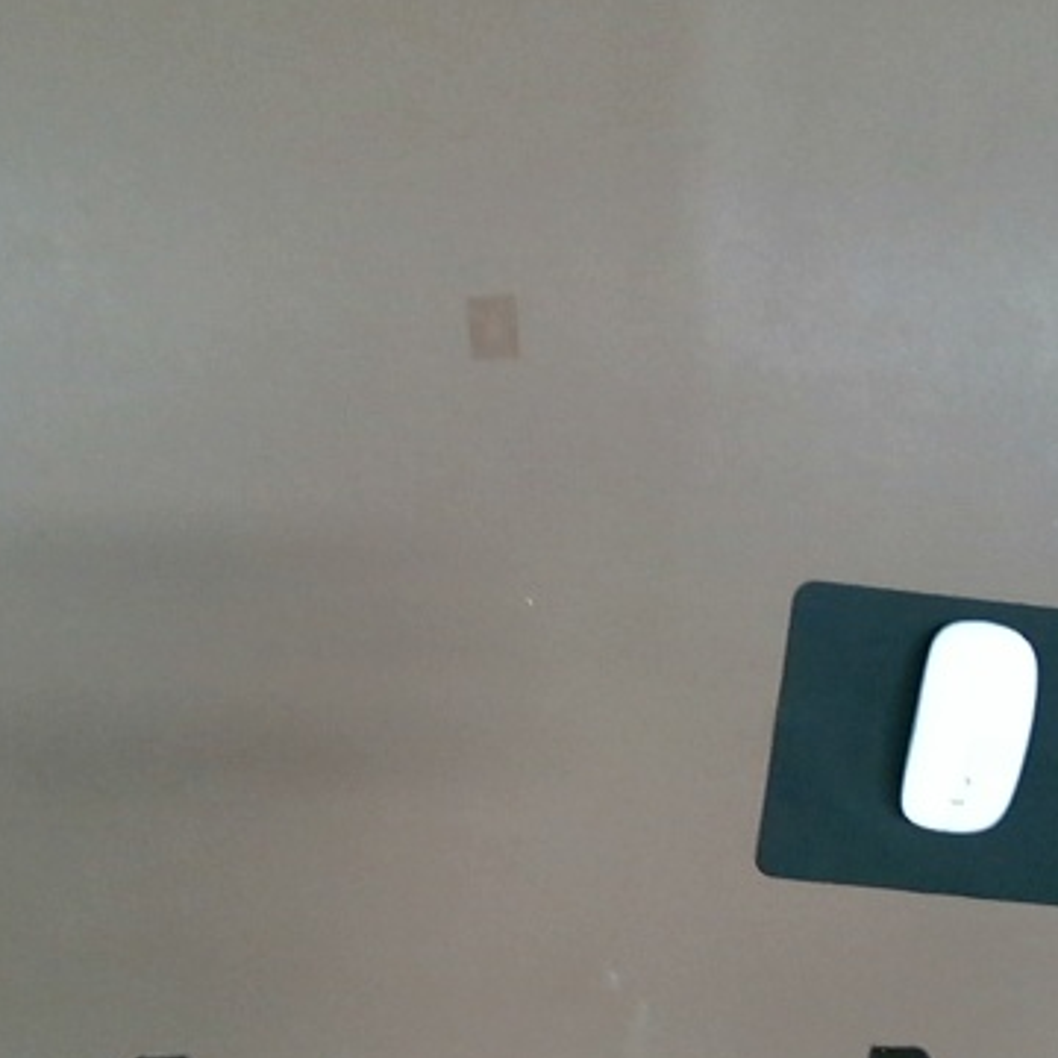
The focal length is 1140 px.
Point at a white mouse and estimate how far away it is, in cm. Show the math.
Location: (974, 715)
Opposite edges: (951, 833), (993, 623)
Size in pixels = sqrt((993 - 951)^2 + (833 - 623)^2) = 214 px
Real size: about 11.3 cm
Distance from the camera = focal length * real size / size in pixels = 1140 * 11.3 / 214 = 60.2 cm
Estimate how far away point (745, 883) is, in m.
0.616
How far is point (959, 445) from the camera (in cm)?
57.0
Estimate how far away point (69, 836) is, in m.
0.609
